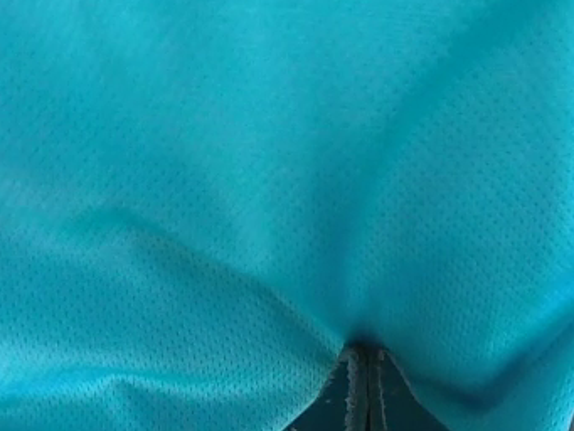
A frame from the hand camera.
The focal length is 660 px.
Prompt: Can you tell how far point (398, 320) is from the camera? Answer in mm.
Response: 137 mm.

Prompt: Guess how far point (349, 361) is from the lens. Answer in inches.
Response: 5.1 in.

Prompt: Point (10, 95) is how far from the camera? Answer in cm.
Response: 13.5 cm.

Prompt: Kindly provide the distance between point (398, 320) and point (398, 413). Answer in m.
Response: 0.039 m.

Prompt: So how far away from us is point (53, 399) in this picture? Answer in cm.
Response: 14.8 cm.

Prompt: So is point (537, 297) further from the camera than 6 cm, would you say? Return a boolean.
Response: True

